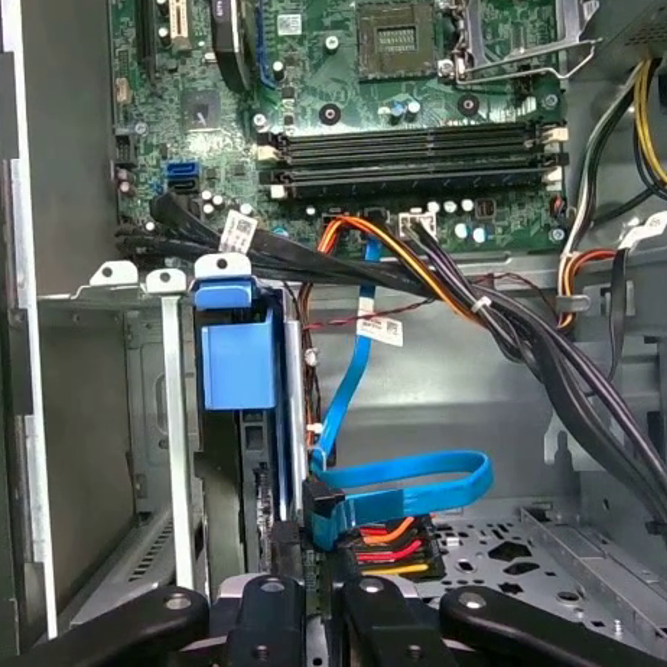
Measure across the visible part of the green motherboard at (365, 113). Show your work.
Real size ≈ 24.9 cm
Endpoints: (114, 113), (563, 113)
Size in the image = 563 − 114 = 449 px
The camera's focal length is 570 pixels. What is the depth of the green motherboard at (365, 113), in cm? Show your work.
Distance = focal length × real size / size in the image = 570 × 24.9 / 449 = 31.6 cm
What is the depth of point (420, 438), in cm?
33.5
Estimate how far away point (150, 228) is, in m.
0.311
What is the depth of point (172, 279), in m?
0.179
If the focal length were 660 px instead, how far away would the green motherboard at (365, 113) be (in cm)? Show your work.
Distance = focal length × real size / size in the image = 660 × 24.9 / 449 = 36.6 cm
